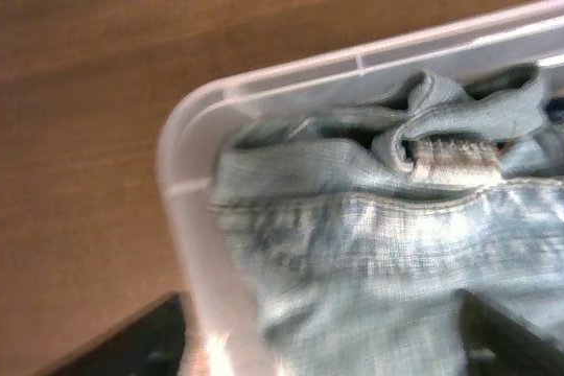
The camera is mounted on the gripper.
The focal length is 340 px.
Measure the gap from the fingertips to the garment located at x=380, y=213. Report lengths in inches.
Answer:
2.0in
